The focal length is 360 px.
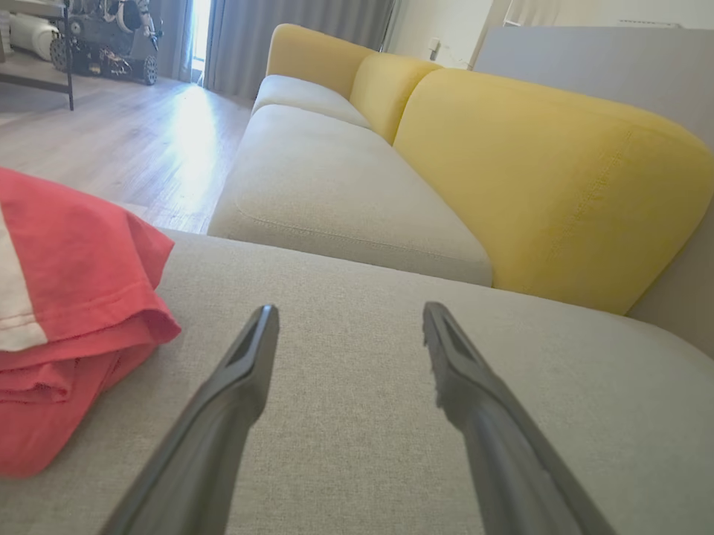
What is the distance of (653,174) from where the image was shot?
2.063ft

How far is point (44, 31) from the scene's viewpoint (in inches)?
93.51

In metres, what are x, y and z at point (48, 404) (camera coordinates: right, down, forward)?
(-0.163, 0.072, 0.180)

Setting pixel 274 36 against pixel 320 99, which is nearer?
pixel 320 99

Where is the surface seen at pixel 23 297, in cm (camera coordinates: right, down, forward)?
(-17.4, 1.5, 17.9)

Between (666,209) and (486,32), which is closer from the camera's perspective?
(666,209)

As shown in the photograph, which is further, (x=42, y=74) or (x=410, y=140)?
(x=42, y=74)

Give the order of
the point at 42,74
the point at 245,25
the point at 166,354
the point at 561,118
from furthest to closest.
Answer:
the point at 245,25
the point at 42,74
the point at 561,118
the point at 166,354

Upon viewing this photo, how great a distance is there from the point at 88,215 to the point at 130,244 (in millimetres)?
30

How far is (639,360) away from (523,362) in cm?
22.0

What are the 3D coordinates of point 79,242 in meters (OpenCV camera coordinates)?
(-0.162, -0.015, 0.205)

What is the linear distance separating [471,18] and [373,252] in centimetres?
174.2

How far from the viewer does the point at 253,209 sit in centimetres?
63.1

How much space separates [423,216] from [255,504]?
25.95 inches

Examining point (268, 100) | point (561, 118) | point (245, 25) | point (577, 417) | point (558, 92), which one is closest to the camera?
point (577, 417)

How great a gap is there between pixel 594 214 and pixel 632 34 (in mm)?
681

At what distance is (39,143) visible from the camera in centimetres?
136.2

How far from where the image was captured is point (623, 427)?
33.9 centimetres

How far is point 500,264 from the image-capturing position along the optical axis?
799 mm

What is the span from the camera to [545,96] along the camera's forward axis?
836 mm

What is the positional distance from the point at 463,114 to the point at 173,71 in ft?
10.242

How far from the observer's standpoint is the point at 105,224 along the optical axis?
21.6 cm

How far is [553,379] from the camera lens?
0.370m
